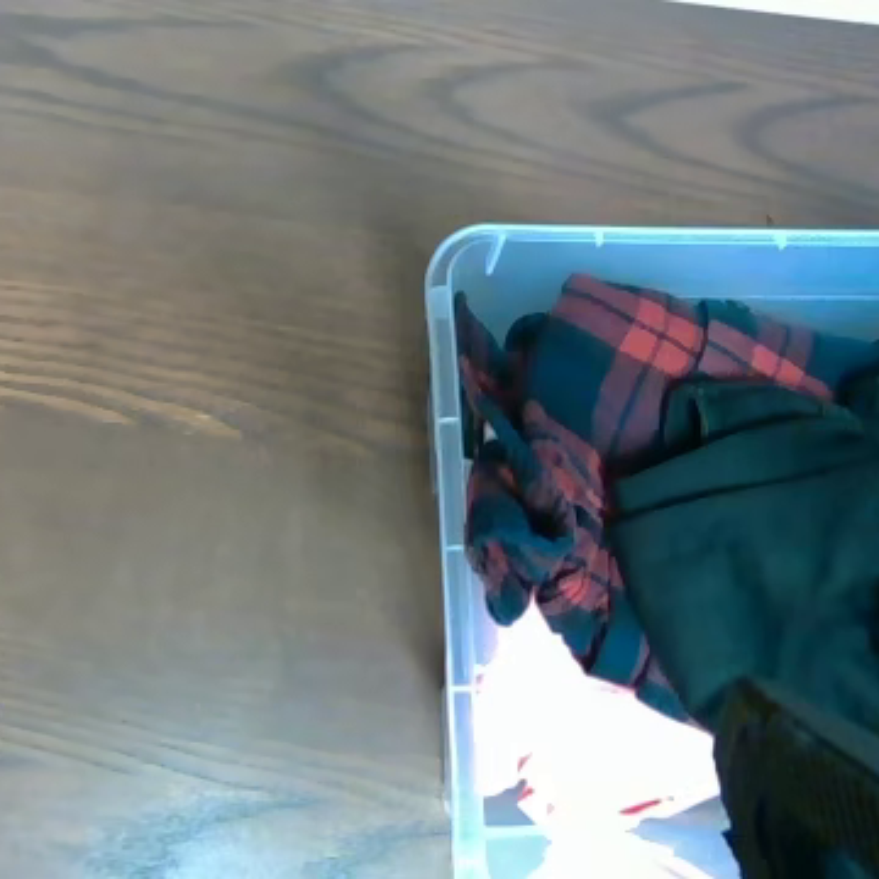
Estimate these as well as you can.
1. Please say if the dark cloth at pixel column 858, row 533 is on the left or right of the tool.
Right, as far as I can tell.
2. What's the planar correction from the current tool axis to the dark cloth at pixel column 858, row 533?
Move the gripper 20.6 cm right and 9.3 cm down.
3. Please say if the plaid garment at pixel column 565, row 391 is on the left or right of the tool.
Right, as far as I can tell.
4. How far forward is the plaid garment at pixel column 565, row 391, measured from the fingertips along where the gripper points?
Something like 23.7 cm.
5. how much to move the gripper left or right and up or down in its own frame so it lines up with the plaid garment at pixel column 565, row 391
It's 10.1 cm right and 5.5 cm down.
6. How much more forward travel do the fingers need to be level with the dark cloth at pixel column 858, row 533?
18.6 cm along the approach axis.
